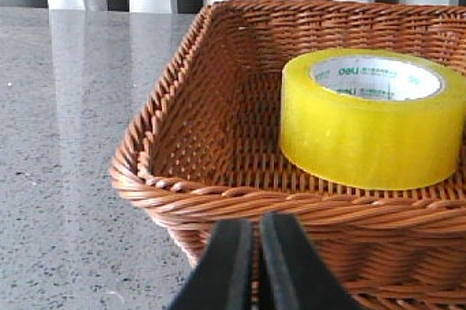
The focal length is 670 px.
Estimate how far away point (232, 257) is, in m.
0.10
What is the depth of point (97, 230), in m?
0.35
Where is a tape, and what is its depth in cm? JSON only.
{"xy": [371, 121], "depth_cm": 36.0}
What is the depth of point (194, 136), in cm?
37.1
